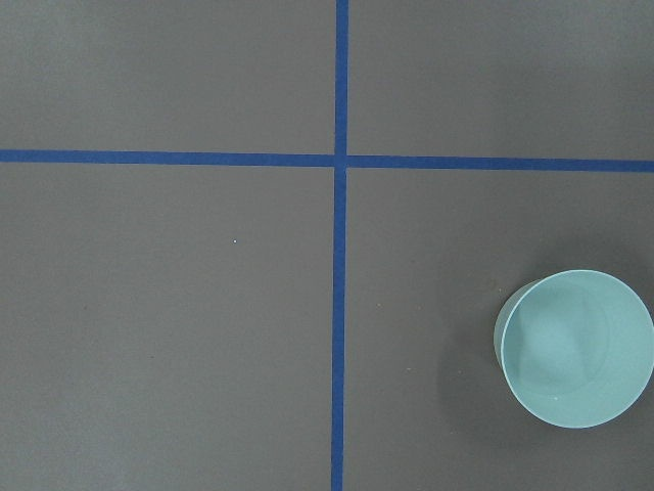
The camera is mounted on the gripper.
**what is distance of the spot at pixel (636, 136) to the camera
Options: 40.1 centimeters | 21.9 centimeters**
40.1 centimeters

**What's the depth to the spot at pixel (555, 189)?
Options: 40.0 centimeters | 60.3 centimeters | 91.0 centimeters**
40.0 centimeters

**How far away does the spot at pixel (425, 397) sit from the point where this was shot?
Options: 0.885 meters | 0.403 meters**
0.403 meters

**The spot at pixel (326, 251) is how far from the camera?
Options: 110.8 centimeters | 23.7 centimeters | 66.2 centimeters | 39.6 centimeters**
39.6 centimeters

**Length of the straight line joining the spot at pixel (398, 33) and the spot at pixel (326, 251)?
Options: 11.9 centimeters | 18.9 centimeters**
18.9 centimeters

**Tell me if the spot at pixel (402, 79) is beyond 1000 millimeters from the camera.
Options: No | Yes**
No

